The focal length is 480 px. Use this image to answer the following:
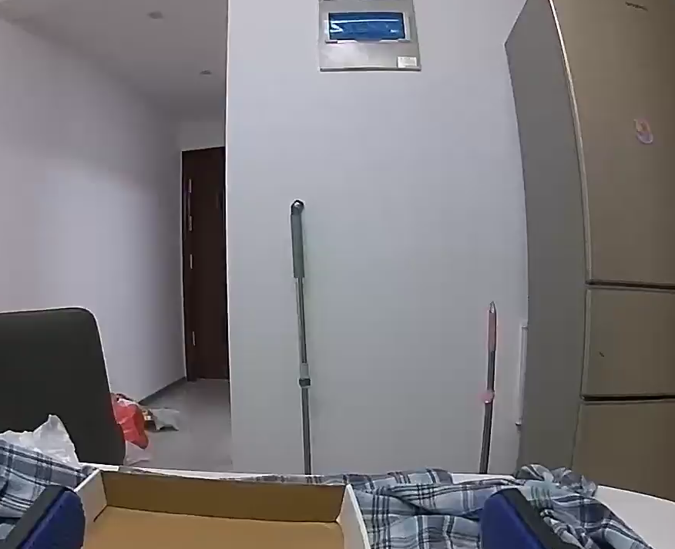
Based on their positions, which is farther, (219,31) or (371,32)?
(219,31)

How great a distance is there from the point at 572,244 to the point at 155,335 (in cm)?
331.5

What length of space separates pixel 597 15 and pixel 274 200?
1.102m

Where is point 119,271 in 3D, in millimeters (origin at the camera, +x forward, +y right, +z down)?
(3082, -1514, -60)

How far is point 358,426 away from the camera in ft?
4.702

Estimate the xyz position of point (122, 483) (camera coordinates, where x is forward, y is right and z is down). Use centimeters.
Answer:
(37.5, -19.8, 19.0)

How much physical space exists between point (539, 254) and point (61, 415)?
136.8cm

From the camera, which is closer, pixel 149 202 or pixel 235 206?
pixel 235 206

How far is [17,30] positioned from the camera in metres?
1.864

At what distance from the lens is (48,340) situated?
97.7cm

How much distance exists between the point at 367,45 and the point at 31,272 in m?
1.956

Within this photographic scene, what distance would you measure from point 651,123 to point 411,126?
75.2 centimetres

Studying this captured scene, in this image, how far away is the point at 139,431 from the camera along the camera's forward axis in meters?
2.369

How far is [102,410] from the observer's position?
43.31 inches

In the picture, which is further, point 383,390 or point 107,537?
point 383,390

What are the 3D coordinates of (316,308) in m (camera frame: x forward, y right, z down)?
(1.460, -0.065, 0.106)

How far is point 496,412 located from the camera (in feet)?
4.613

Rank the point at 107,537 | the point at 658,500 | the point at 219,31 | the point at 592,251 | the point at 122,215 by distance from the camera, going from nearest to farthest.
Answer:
the point at 107,537, the point at 658,500, the point at 592,251, the point at 219,31, the point at 122,215

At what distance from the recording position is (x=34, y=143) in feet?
6.946

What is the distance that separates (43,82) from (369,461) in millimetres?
2555

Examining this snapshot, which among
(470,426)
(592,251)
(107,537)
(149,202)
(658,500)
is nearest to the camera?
(107,537)

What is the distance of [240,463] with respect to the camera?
57.27 inches

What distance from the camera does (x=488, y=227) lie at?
4.682ft
